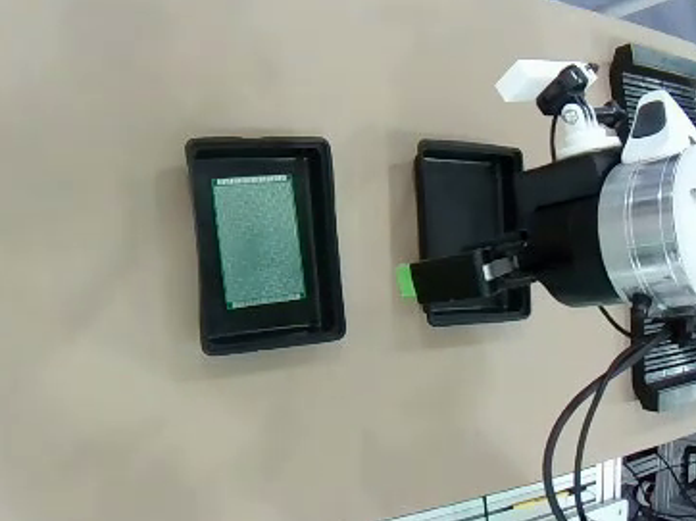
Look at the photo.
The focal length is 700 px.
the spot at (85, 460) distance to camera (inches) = 21.9
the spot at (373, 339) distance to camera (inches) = 27.2
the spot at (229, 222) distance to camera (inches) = 24.7
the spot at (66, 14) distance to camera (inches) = 22.2
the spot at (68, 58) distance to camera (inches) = 22.2
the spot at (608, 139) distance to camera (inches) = 15.3
